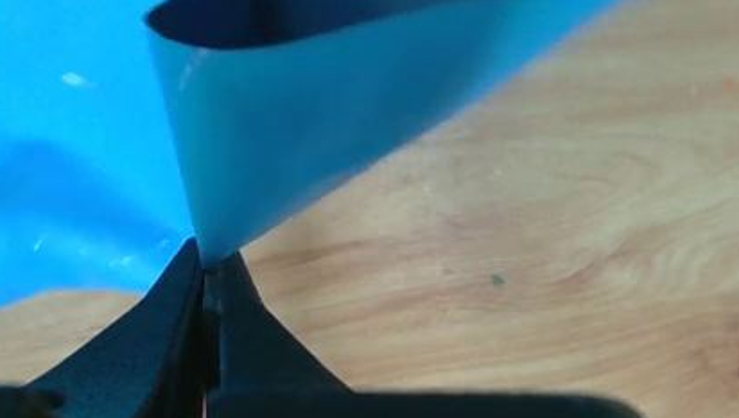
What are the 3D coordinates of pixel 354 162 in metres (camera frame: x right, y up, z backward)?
(-0.005, 0.012, -0.196)

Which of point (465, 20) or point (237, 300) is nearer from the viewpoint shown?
point (237, 300)

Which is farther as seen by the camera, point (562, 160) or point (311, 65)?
point (562, 160)

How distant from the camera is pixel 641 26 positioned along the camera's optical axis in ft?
0.64

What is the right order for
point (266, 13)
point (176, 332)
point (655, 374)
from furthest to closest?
point (655, 374), point (266, 13), point (176, 332)

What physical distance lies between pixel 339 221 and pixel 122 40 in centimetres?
7.2

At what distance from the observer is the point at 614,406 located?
1.44 inches

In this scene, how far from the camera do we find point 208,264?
0.424 feet

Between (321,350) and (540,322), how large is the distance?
59mm

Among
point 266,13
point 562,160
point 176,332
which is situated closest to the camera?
point 176,332

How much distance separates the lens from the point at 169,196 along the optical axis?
186 mm

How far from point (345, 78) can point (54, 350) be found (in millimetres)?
109

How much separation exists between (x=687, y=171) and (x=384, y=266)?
80 mm

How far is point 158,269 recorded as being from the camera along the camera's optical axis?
0.19 m

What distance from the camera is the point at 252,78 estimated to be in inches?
7.05

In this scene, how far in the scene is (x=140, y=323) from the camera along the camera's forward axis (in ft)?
0.33

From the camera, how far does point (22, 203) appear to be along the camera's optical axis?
0.18m

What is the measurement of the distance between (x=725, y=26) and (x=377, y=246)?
0.326 feet

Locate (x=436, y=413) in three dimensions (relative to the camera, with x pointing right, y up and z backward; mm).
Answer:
(3, -9, -34)

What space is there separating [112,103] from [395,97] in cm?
6.9

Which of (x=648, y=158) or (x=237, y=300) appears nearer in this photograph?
(x=237, y=300)

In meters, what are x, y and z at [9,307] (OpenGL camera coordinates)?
(-0.098, -0.027, -0.199)

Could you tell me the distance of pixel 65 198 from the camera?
182 millimetres
